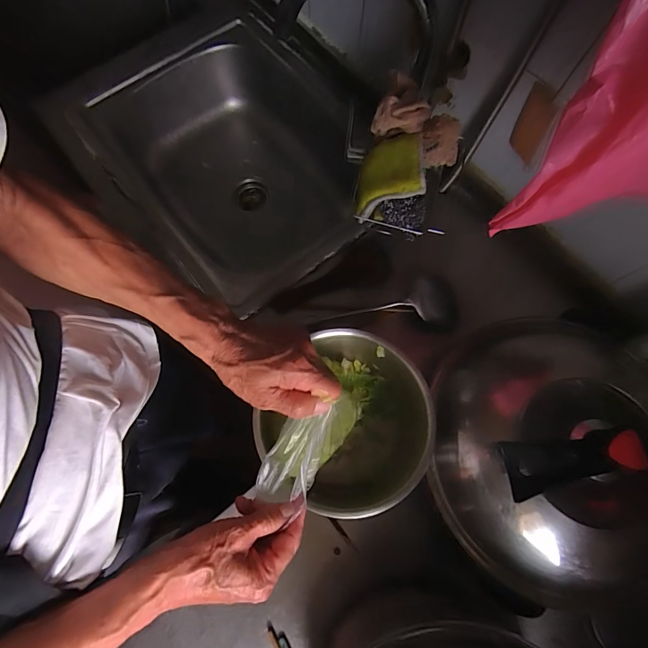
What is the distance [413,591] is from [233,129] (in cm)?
98.3

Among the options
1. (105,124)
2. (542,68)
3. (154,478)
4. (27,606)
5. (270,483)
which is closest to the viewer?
(27,606)

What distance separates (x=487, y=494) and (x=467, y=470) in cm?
7.1

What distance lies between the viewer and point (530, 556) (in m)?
0.433

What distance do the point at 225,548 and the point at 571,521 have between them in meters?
0.360

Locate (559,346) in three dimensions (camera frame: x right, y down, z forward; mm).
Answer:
(318, 29, 518)

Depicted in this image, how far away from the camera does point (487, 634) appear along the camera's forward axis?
1.210 ft

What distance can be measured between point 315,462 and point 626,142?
351mm

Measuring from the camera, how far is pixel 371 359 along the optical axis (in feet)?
1.892

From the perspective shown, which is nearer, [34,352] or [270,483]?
[34,352]

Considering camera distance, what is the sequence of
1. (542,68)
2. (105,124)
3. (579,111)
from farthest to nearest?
(105,124) > (542,68) > (579,111)

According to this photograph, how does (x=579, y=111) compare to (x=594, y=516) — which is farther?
(x=594, y=516)

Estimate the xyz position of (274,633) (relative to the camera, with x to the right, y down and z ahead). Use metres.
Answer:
(-0.065, 0.403, 0.497)

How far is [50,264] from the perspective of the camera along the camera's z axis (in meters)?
0.343

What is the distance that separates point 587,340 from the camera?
522 mm

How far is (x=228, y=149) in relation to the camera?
90.6 centimetres

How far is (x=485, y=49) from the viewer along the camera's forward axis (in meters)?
0.544

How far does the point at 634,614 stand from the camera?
50.9 centimetres

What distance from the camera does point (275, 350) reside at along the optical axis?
0.342 m

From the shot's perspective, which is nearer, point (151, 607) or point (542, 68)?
point (151, 607)

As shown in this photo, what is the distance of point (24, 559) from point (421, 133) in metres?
0.569

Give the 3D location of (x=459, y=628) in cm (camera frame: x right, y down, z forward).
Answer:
(12.9, 28.9, 37.0)

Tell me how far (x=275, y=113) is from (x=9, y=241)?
690mm
